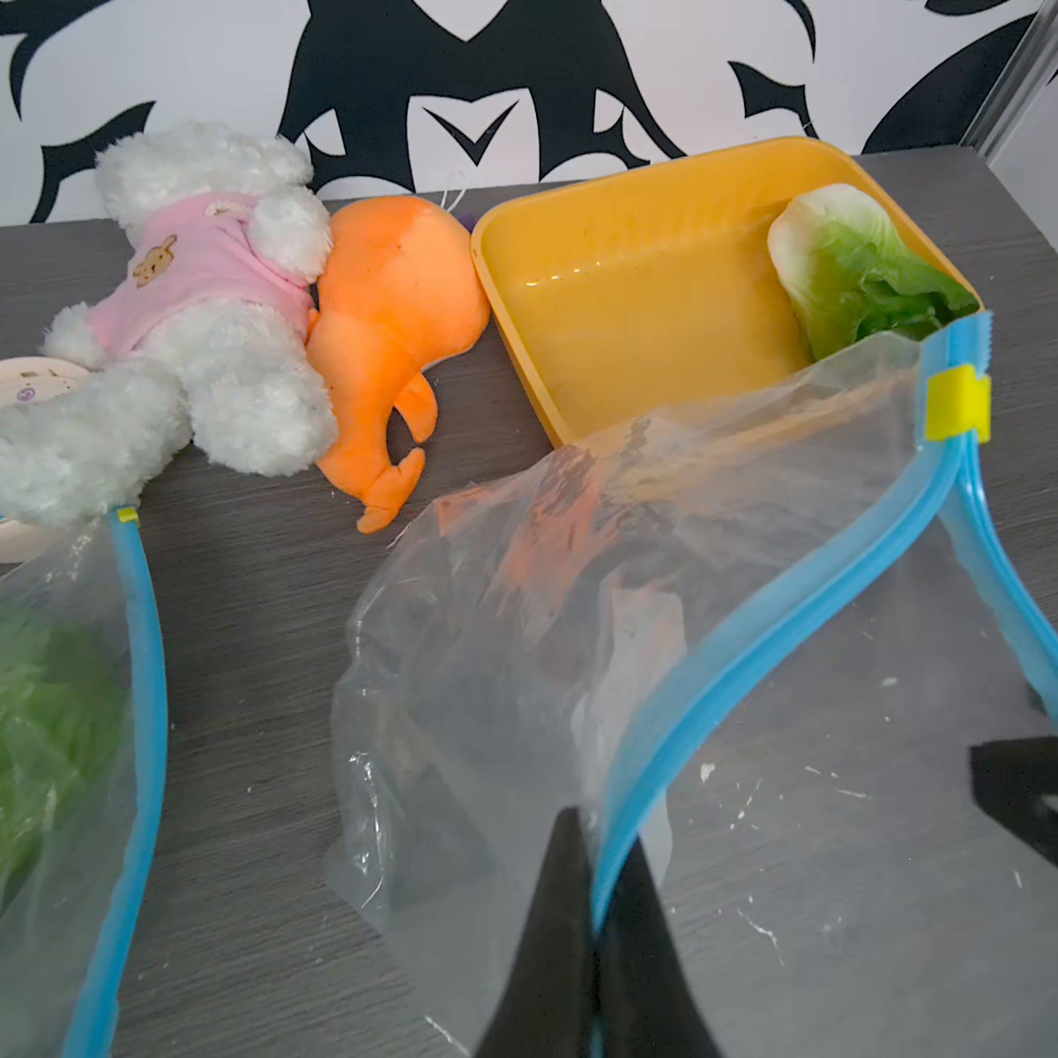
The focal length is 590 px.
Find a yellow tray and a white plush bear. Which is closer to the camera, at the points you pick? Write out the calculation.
Yellow tray: at (629, 277), depth ≈ 51.8 cm
White plush bear: at (188, 343), depth ≈ 33.8 cm
Comparison: 33.8 < 51.8
Closer: white plush bear
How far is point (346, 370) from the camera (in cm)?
37.5
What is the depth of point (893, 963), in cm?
31.7
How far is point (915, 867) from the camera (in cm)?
33.9
